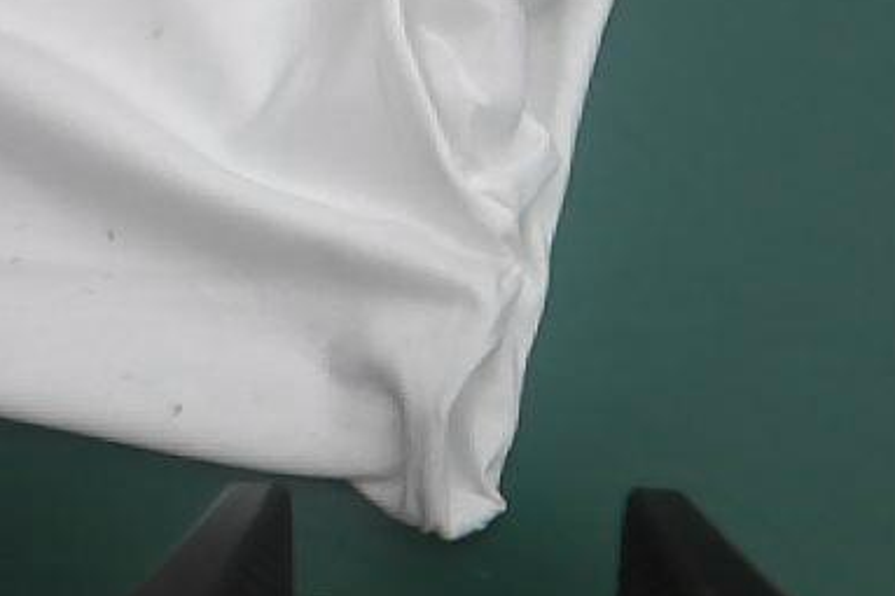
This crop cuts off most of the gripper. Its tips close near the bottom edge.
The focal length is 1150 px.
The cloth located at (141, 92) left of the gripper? Yes.
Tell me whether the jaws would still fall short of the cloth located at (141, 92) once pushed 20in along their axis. No.
